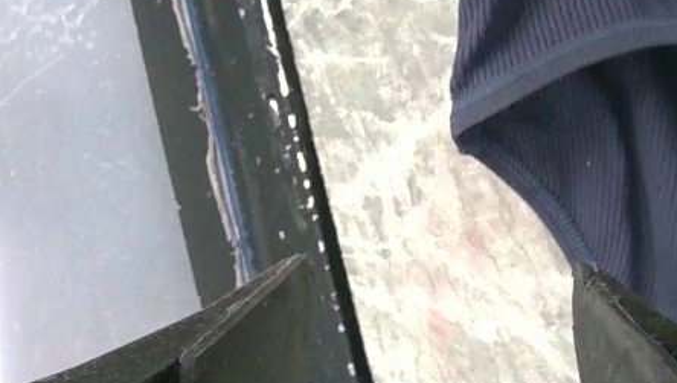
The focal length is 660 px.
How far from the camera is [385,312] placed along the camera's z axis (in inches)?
12.06

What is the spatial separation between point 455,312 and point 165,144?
0.224 m

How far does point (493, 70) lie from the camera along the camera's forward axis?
0.551ft

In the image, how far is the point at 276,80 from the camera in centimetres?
34.7

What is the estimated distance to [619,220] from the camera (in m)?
0.205

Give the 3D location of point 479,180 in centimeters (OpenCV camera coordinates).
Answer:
(5.7, -0.4, 26.1)

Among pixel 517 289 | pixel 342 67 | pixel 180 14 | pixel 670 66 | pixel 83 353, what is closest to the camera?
pixel 670 66

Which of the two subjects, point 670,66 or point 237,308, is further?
point 670,66

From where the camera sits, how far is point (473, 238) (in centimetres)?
26.6

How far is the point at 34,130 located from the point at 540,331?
0.455 m

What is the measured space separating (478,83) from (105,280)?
39.3cm

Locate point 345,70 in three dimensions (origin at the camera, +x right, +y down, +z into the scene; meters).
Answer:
(0.004, -0.056, 0.312)

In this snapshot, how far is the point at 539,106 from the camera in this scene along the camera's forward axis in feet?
0.648

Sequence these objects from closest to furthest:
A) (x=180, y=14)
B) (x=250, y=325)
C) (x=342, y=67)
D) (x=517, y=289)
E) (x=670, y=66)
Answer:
(x=250, y=325) < (x=670, y=66) < (x=517, y=289) < (x=342, y=67) < (x=180, y=14)

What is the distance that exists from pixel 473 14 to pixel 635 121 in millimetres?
73

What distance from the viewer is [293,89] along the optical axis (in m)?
0.340

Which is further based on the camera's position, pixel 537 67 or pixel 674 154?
pixel 674 154

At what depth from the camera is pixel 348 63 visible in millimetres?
309

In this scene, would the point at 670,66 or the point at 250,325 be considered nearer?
the point at 250,325

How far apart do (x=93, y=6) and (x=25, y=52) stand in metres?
0.120

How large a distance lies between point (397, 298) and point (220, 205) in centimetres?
13.0

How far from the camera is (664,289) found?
0.659 feet

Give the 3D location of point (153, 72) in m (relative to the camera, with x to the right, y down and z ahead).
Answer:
(-0.108, -0.071, 0.424)
